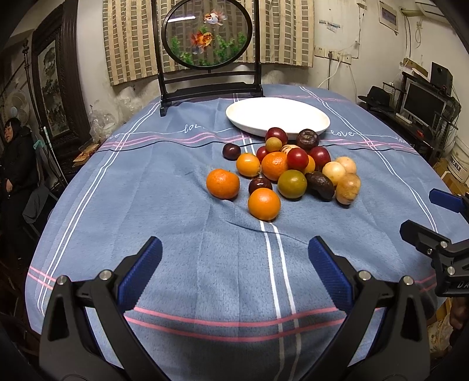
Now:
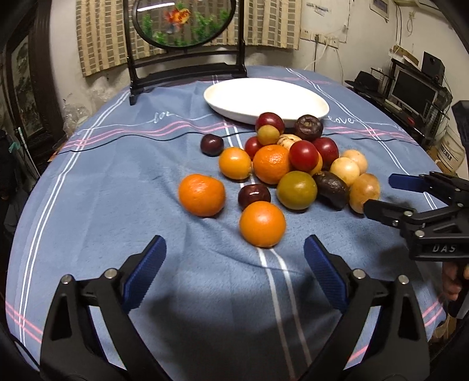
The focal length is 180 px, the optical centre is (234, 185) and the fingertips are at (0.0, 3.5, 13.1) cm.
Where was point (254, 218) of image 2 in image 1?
[257, 197]
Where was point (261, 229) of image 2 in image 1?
[262, 205]
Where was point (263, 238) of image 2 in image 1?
[263, 212]
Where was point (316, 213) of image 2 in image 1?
[307, 202]
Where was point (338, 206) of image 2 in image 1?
[326, 197]
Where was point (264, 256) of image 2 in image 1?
[263, 224]
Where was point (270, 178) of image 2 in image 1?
[272, 175]
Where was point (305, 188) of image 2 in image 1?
[296, 181]
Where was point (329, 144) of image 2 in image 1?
[322, 151]
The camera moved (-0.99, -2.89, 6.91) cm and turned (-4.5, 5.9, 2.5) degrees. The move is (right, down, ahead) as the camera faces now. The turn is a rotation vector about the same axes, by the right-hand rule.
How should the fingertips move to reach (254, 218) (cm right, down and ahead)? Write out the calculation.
Match in image 1: (257, 197)
Lens distortion: small
Without the rotation = (257, 197) rotated by (4.5, -5.9, -2.5) degrees = (238, 182)
Shift in y = 182 - 218 = -36 px
Pixels from centre = 182 - 185 = -3 px
Depth = (focal length · move down - pixels from centre · move ahead) / shift = (180 · (-2.89) - (-3) · 6.91) / (-36) = (-520.2 - (-20.73)) / (-36) = -499.47 / (-36) = 13.9 cm
Right of the camera = (x - centre x) · depth / focal length = (254 - 234) · 13.9 / 180 = 1.5 cm
Down from the camera = (y - centre y) · depth / focal length = (218 - 185) · 13.9 / 180 = 2.5 cm
Offset = (right, down, depth) - fingertips = (1.5, 2.5, 13.9) - (0.0, 3.5, 13.1) = (1.5, -1.0, 0.8) cm
Between the fingers? maybe
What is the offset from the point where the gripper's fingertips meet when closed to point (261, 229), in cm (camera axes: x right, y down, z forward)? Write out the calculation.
Match in image 1: (262, 205)
Lens distortion: small
Without the rotation = (262, 205) rotated by (4.5, -5.9, -2.5) degrees = (244, 190)
Shift in y = 190 - 229 = -39 px
Pixels from centre = 190 - 185 = 5 px
Depth = (focal length · move down - pixels from centre · move ahead) / shift = (180 · (-2.89) - 5 · 6.91) / (-39) = (-520.2 - 34.55) / (-39) = -554.75 / (-39) = 14.2 cm
Right of the camera = (x - centre x) · depth / focal length = (261 - 234) · 14.2 / 180 = 2.1 cm
Down from the camera = (y - centre y) · depth / focal length = (229 - 185) · 14.2 / 180 = 3.5 cm
Offset = (right, down, depth) - fingertips = (2.1, 3.5, 14.2) - (0.0, 3.5, 13.1) = (2.1, 0.0, 1.1) cm
Between the fingers? maybe
